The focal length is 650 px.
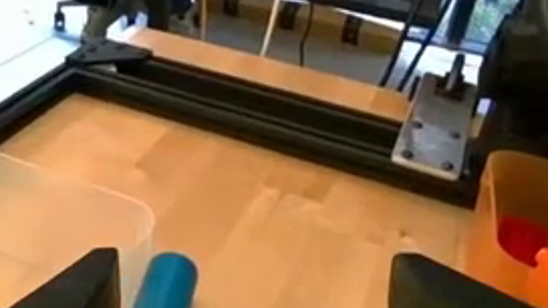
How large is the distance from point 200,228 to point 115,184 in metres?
0.074

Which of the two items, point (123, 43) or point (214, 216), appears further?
point (123, 43)

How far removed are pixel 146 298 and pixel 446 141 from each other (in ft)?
1.014

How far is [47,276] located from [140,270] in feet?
0.237

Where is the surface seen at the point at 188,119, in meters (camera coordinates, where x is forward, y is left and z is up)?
(0.549, 0.074, 0.029)

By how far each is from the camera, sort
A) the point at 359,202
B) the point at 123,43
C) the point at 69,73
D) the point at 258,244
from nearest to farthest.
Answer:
the point at 258,244
the point at 359,202
the point at 69,73
the point at 123,43

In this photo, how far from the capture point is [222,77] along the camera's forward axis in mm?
603

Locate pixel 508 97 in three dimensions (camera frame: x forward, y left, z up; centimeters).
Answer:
(49.0, -16.3, 4.0)

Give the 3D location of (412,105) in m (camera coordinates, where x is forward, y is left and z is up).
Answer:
(0.593, -0.117, 0.042)

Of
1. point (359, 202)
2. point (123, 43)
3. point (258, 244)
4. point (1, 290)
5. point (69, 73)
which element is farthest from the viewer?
point (123, 43)

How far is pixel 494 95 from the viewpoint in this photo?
0.497m

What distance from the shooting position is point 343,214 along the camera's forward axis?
1.567 feet

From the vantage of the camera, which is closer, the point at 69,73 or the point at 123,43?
the point at 69,73

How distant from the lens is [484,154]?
19.94 inches

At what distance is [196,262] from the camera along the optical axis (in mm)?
404

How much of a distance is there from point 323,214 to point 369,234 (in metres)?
0.035

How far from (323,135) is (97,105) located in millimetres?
194

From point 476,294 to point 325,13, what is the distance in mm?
3272

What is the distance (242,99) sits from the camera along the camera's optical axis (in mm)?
581

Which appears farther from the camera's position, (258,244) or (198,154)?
(198,154)

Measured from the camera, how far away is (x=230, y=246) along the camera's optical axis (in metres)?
0.423

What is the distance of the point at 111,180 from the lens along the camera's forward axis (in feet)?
1.519

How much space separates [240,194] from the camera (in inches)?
18.73
